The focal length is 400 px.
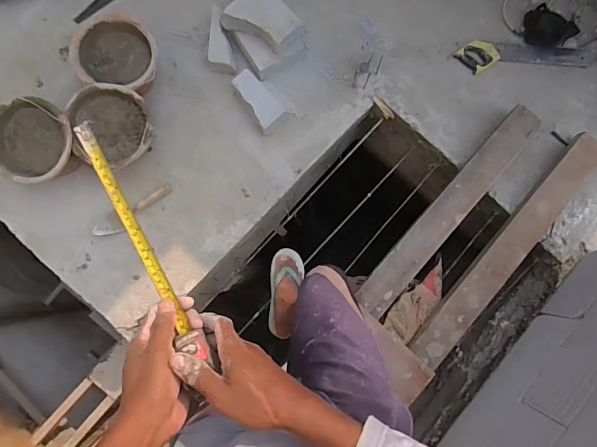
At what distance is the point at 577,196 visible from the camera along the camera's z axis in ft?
4.63

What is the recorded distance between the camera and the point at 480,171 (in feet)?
4.43

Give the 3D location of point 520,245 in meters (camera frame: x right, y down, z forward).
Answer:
(0.767, 0.076, 1.336)

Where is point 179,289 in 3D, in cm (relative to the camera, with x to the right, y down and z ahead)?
(-39.8, 22.2, 135.9)

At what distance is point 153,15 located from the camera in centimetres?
146.9

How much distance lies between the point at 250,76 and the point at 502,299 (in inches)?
48.28

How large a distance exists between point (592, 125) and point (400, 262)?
0.90 m

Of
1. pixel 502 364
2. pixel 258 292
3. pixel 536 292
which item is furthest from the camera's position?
pixel 258 292

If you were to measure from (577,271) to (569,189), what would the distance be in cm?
29.6

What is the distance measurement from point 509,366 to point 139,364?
3.999ft

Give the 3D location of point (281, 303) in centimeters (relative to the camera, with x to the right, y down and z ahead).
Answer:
(-5.0, 23.5, 117.5)

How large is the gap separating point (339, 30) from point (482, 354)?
1299 mm

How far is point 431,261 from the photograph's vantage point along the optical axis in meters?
1.37

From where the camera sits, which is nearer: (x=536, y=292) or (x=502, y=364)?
(x=502, y=364)

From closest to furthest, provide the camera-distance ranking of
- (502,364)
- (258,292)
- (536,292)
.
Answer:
(502,364) < (536,292) < (258,292)

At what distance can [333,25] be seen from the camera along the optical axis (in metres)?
1.48

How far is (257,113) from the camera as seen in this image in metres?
1.37

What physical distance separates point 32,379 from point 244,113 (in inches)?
66.03

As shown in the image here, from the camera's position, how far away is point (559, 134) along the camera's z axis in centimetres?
140.4

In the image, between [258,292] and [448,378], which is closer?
[448,378]

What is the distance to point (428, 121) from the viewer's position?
4.793ft

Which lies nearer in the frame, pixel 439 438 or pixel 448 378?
pixel 439 438

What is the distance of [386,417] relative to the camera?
520mm
